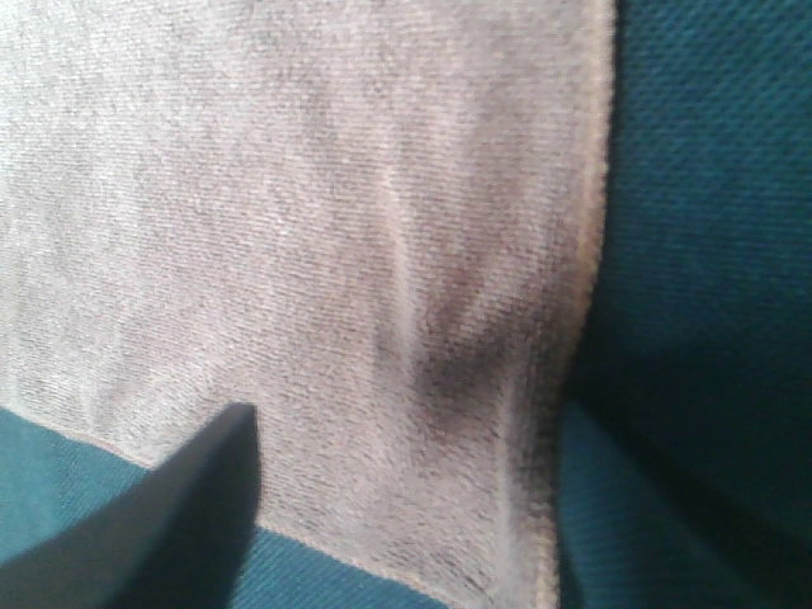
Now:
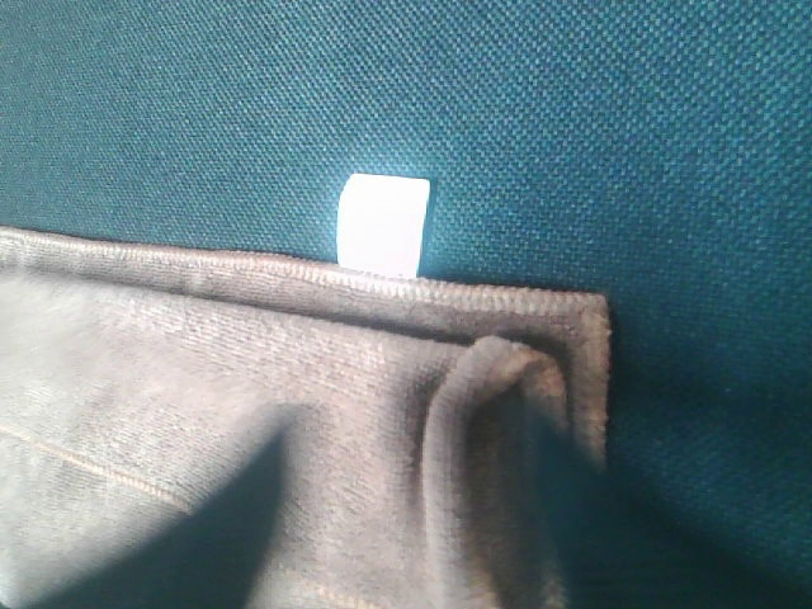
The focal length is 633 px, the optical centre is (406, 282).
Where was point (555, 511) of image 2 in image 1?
on the gripper
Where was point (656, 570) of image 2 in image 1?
on the gripper
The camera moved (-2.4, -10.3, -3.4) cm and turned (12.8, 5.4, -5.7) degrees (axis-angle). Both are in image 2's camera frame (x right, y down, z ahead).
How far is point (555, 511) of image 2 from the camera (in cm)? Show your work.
Match in image 1: it moves with the camera, so can't triangulate
Estimated depth ≈ 10.7 cm
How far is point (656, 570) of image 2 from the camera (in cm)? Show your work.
Match in image 1: it moves with the camera, so can't triangulate
Estimated depth ≈ 7.1 cm
